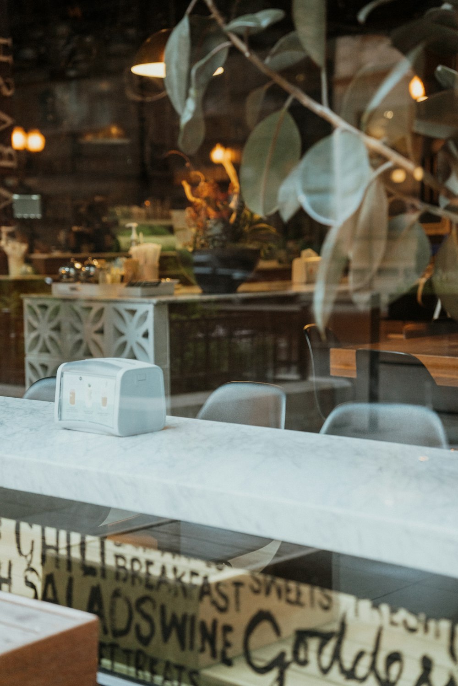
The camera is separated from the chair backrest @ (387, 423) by 4.14 m.
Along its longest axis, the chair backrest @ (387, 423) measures 0.39 m.
